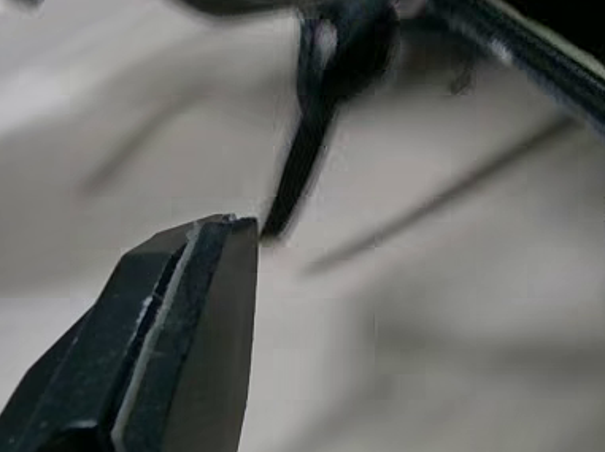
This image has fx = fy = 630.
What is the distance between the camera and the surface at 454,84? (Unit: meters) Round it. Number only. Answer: 0.18
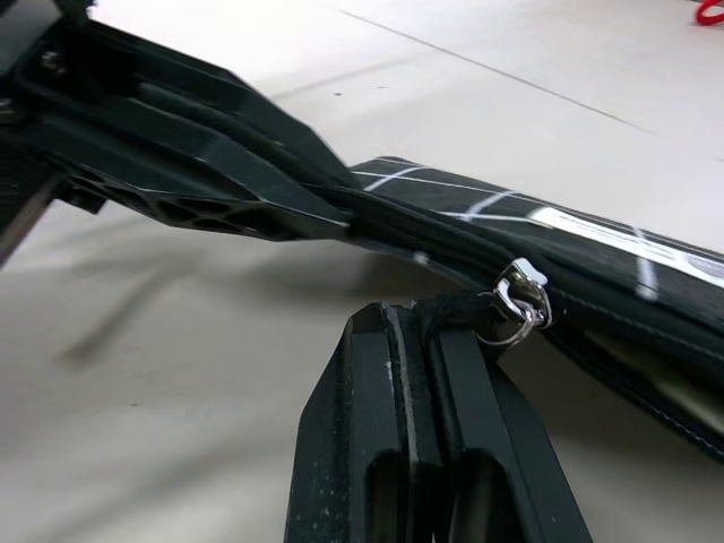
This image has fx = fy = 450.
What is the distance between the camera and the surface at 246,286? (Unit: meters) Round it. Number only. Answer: 0.16
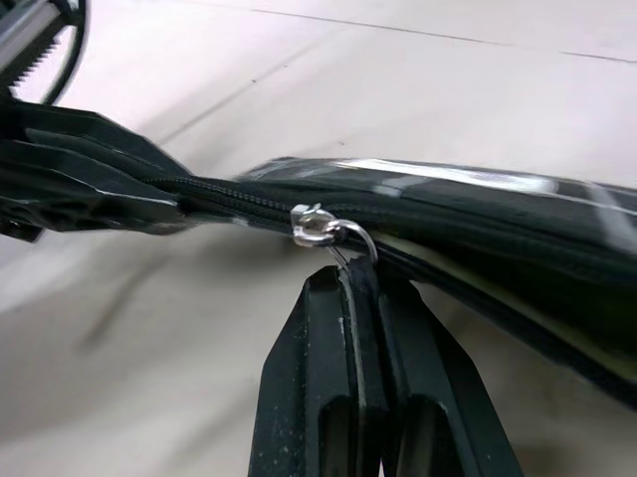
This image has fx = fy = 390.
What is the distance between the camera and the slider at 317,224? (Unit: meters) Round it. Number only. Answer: 0.08
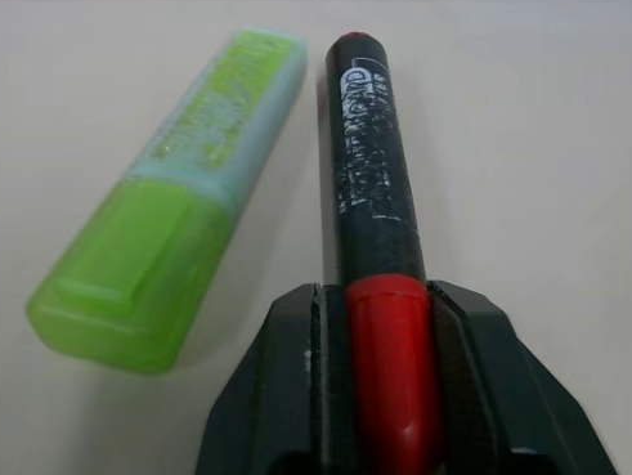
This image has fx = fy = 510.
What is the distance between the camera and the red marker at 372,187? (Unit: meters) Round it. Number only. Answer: 0.11
